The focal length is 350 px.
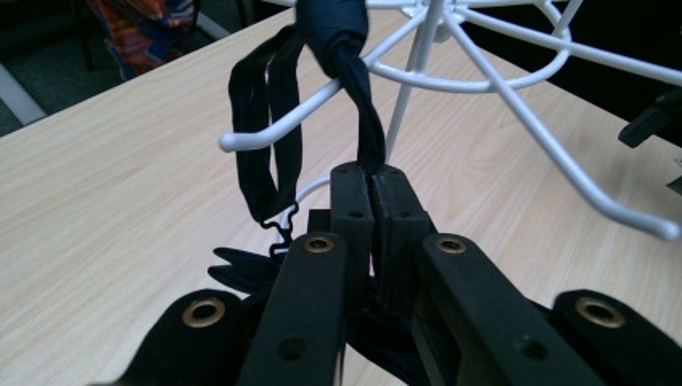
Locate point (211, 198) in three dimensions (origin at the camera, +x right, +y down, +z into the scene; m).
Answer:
(-0.115, 0.005, 0.309)

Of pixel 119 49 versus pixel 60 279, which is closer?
pixel 60 279

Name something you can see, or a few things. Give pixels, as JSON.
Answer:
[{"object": "black fabric strap", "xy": [369, 131]}]

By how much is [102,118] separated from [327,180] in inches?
9.37

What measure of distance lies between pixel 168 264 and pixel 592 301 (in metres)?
0.28

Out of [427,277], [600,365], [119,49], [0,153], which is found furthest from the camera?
[119,49]

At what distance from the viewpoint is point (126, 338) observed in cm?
23.6

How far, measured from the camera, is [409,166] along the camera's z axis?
1.170ft

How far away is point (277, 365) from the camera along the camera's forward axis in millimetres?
49

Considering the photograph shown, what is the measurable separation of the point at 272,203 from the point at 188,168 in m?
0.22

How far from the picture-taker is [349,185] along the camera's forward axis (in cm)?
10.0

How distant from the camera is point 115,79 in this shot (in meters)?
1.34

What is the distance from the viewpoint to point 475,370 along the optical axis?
0.06m

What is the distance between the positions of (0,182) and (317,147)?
27.5 centimetres

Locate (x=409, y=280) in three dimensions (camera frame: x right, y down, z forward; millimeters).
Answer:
(17, 21, 85)

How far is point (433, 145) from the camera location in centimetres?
38.0

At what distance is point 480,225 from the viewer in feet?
1.07

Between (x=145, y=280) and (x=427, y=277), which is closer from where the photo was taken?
(x=427, y=277)
